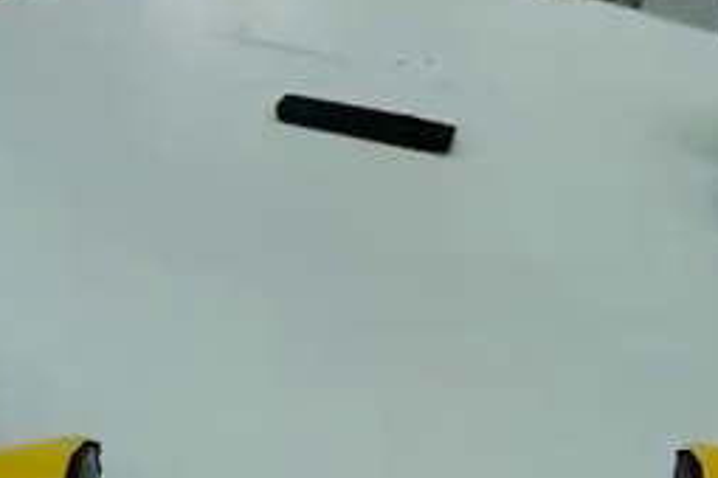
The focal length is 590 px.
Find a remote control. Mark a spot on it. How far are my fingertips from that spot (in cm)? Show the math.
Where the fingertips would meet: at (427, 408), depth ≈ 12.8 cm
Remote control: at (364, 125), depth ≈ 48.2 cm
Forward = object depth - fingertip depth = 48.2 - 12.8 = 35.4 cm
Right of the fingertips ≈ -2.2 cm
Down from the fingertips ≈ -9.0 cm
Total distance = √(forward² + right² + down²) = √(35.4² + (-2.2)² + (-9.0)²) = 36.6 cm
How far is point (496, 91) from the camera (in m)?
0.590
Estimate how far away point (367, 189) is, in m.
0.413
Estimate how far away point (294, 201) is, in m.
0.395
